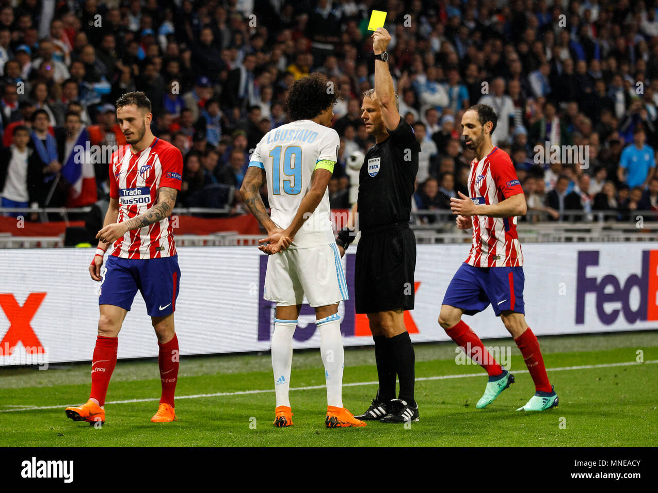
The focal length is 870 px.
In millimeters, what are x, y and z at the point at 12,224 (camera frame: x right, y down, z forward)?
(-3324, -230, 9179)

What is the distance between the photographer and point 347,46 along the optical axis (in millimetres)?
14859

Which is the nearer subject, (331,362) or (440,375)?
(331,362)

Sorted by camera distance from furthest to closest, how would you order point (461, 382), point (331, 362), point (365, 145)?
point (365, 145) → point (461, 382) → point (331, 362)

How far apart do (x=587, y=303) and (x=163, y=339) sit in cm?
675

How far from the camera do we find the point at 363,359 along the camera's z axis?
31.5ft

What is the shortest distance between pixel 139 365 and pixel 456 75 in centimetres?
887

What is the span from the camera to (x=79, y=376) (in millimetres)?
8231

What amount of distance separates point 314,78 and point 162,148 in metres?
1.14

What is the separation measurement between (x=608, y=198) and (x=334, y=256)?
365 inches

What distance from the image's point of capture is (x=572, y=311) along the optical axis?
11.0 meters

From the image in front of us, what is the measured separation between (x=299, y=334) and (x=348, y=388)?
189cm

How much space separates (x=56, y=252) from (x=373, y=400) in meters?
3.91

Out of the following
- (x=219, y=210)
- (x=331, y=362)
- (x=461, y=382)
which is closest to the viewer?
(x=331, y=362)

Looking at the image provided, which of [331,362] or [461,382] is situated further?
[461,382]

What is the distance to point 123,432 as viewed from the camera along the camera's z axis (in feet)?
17.9

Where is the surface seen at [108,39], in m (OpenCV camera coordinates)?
(-3.05, -2.85, 12.06)

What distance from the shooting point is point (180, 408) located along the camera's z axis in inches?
259

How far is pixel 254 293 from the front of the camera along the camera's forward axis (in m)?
9.40

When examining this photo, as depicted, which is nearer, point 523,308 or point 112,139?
point 523,308

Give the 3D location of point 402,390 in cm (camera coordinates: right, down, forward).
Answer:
(50, 97, 587)

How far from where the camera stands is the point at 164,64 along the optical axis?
41.5 ft

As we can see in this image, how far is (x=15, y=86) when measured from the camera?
427 inches
